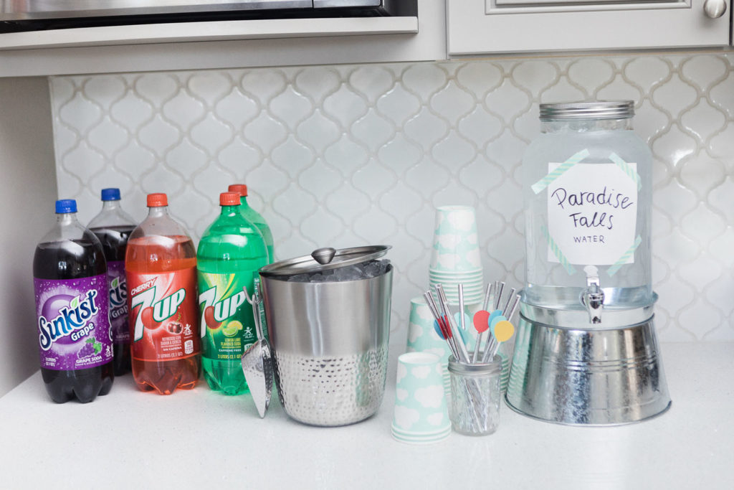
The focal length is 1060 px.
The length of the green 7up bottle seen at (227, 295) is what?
About 0.31 m
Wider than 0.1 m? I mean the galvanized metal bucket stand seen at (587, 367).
Yes
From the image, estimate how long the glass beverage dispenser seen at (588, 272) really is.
About 0.47 m
